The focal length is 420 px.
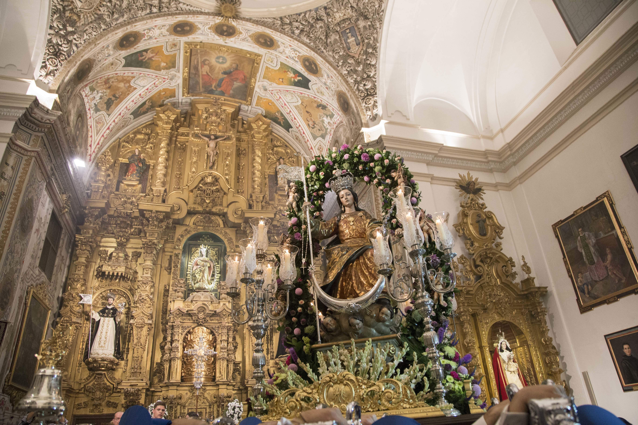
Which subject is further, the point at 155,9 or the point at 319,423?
the point at 155,9

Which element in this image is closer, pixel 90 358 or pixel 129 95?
pixel 90 358

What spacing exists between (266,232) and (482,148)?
5.99 m

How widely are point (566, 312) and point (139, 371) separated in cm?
895

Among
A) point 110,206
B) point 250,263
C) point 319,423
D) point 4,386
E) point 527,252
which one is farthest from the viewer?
point 110,206

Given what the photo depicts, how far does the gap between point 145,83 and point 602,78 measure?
10.6m

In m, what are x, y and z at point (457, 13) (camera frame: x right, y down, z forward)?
(3.13, -4.49, 9.56)

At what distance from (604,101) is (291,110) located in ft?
25.5

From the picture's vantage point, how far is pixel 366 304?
471 centimetres

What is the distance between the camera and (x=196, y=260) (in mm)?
11578

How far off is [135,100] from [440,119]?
8.32m

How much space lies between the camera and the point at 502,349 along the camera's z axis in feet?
23.1

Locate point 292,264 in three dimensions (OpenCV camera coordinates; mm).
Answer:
(-330, 664, 5379)

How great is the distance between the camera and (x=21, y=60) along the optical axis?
791 cm

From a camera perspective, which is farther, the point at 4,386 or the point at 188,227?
the point at 188,227

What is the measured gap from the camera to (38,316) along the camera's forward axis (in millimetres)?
8266

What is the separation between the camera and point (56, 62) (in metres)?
8.30

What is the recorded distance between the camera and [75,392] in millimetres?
9172

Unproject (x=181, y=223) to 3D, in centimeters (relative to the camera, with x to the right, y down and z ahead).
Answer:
(-386, 31, 1193)

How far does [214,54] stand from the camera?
1127 cm

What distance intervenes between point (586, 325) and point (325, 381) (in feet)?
17.5

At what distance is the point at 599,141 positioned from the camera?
704 centimetres

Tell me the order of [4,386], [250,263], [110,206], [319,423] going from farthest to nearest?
[110,206] > [4,386] > [250,263] > [319,423]
